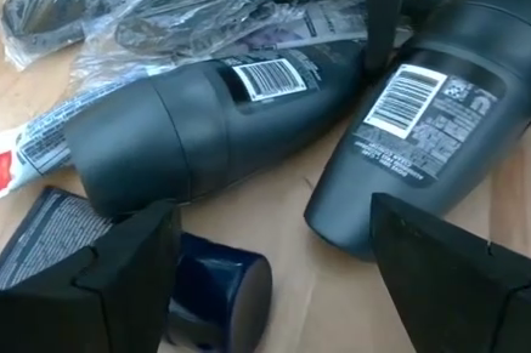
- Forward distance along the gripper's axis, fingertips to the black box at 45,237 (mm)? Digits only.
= 20
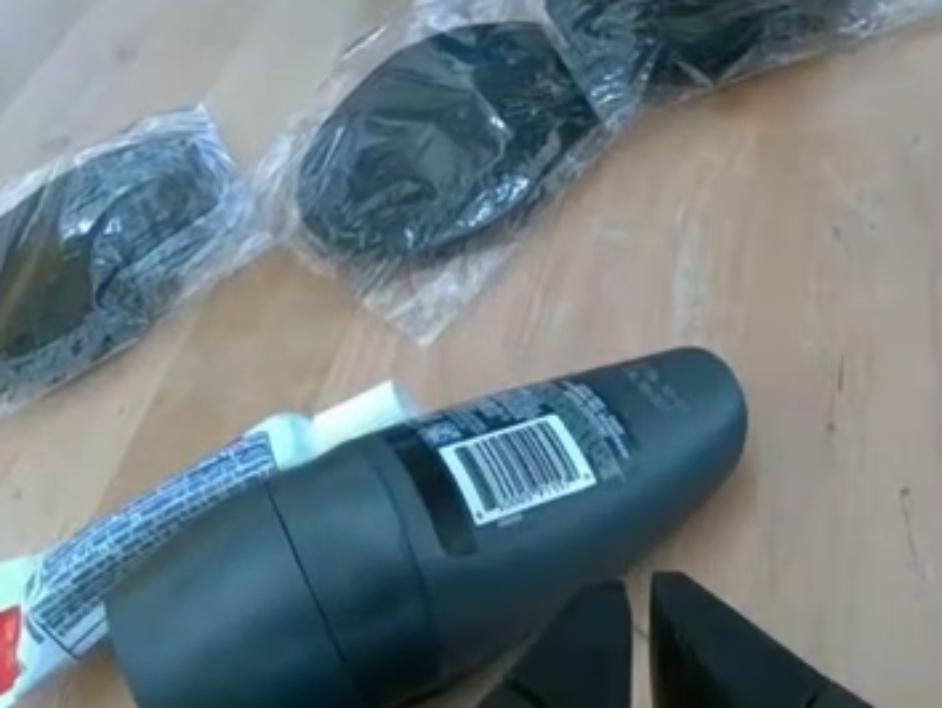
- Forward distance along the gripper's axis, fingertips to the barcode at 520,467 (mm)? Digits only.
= 36
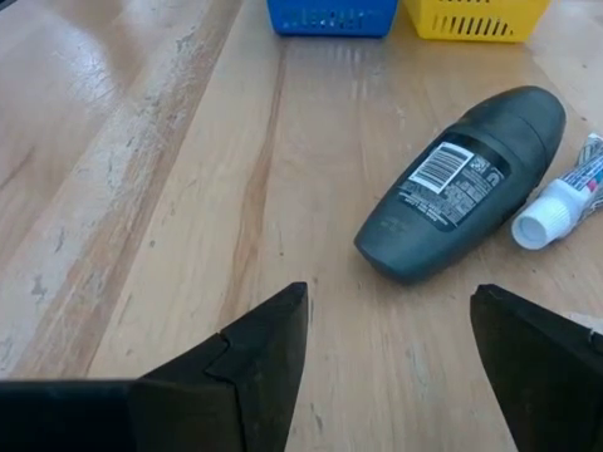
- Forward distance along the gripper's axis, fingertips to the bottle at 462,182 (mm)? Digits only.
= 50
